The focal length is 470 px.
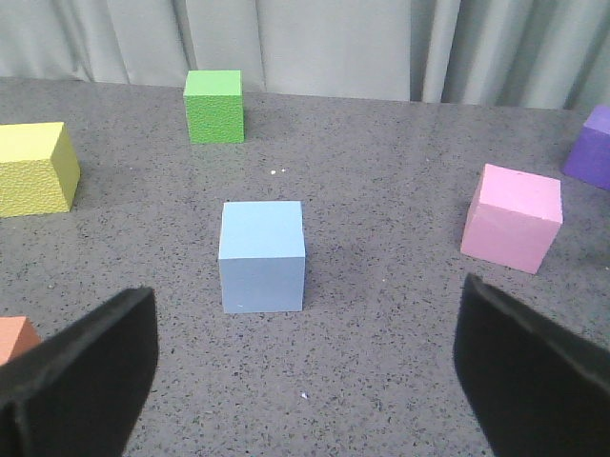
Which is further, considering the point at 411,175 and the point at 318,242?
the point at 411,175

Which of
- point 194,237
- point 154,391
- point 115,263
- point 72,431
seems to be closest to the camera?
point 72,431

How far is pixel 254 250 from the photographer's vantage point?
32.4 cm

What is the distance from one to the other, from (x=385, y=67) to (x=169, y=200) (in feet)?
1.082

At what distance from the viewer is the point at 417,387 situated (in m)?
0.317

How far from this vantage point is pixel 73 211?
439 mm

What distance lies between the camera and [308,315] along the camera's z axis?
358 mm

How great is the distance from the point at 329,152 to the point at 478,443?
327 millimetres

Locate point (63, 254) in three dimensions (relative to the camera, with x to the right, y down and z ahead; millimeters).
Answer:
(-205, 40, 398)

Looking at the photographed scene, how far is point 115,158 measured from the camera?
0.507 metres

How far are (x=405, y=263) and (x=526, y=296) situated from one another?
9.8 centimetres

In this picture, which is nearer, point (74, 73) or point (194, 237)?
point (194, 237)

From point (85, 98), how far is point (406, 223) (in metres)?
0.440

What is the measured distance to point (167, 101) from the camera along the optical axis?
0.607 meters

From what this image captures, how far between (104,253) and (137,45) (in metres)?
0.319

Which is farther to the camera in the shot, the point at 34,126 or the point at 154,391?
the point at 34,126

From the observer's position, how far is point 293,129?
566 millimetres

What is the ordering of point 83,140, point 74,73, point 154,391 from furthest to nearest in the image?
point 74,73 → point 83,140 → point 154,391

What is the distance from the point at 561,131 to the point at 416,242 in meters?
0.293

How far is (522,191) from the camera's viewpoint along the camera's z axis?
38.7cm

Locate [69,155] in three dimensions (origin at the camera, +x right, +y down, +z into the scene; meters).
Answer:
(-0.225, -0.049, 0.448)

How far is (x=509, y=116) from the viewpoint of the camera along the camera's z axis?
1.987ft

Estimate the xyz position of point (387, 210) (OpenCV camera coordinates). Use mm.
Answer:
(80, 3, 455)
